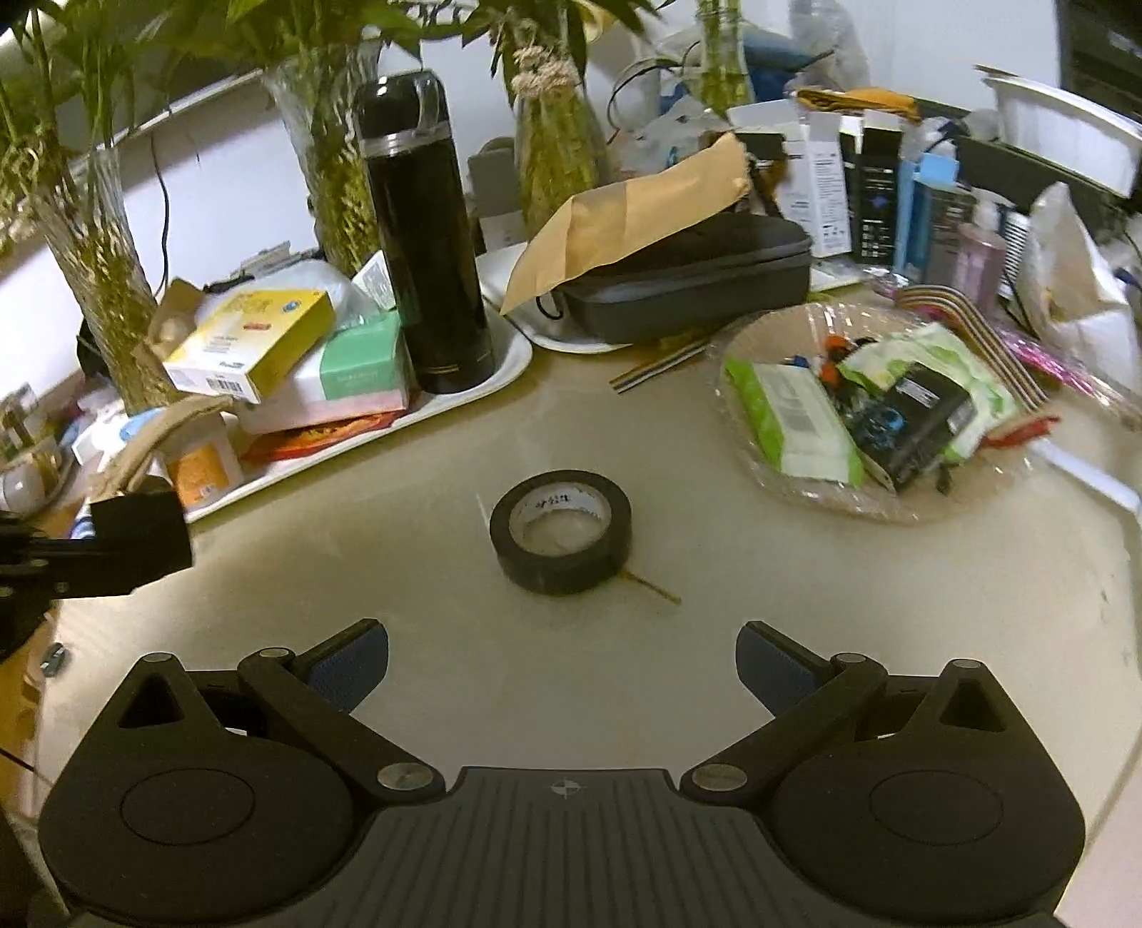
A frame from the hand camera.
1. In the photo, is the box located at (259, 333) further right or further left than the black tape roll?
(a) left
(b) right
a
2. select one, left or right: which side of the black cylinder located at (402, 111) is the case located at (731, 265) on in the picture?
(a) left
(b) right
b
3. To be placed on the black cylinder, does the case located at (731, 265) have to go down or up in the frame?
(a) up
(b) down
a
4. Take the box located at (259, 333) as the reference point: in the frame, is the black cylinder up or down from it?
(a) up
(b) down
a
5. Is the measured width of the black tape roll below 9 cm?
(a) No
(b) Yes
b
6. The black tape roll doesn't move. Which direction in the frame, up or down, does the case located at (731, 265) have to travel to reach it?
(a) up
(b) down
b
